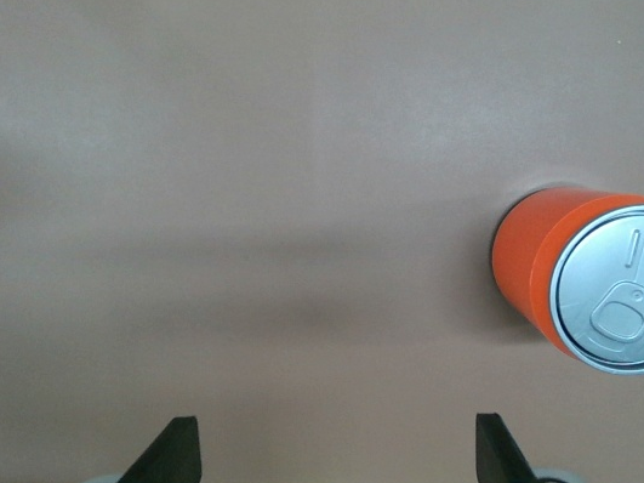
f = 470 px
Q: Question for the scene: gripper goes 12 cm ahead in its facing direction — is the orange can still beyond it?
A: Yes.
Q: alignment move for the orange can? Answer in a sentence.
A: To aim the arm at the orange can, jog it 25.3 cm to the right and 0.2 cm up.
